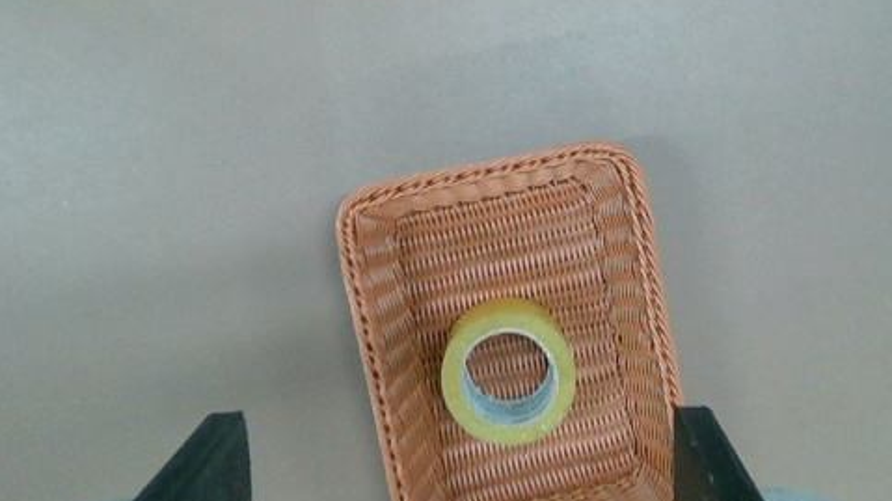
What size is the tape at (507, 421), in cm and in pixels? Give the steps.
True size: about 11.9 cm
Opposite edges: (508, 298), (508, 444)
Size in pixels = 444 - 298 = 146 px
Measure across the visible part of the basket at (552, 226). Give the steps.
True size: about 24.3 cm
Opposite edges: (371, 397), (671, 339)
Size in pixels = sqrt((671 - 371)^2 + (397 - 339)^2) = 306 px
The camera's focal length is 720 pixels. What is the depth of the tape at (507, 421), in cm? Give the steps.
Depth = focal length * true size / size in pixels = 720 * 11.9 / 146 = 58.7 cm
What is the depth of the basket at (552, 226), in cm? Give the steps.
Depth = focal length * true size / size in pixels = 720 * 24.3 / 306 = 57.2 cm
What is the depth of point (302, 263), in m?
0.63
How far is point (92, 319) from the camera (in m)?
0.63
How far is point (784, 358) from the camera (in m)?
0.63
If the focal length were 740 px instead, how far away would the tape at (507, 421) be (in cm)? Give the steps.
Depth = focal length * true size / size in pixels = 740 * 11.9 / 146 = 60.3 cm
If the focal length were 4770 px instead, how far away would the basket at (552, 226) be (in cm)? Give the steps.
Depth = focal length * true size / size in pixels = 4770 * 24.3 / 306 = 378.8 cm
